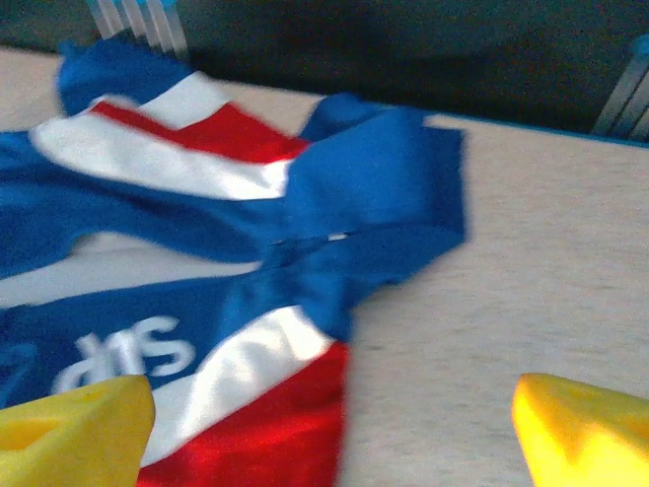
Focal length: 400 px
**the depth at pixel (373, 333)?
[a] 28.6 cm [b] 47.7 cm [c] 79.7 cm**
a

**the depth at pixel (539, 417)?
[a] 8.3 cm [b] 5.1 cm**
a

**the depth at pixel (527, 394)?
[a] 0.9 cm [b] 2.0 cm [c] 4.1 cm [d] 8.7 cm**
d

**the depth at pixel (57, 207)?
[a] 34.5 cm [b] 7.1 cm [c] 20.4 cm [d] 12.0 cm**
a

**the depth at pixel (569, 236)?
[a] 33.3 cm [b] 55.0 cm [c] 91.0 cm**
a

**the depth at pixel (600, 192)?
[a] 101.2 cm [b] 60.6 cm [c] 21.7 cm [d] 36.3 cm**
d

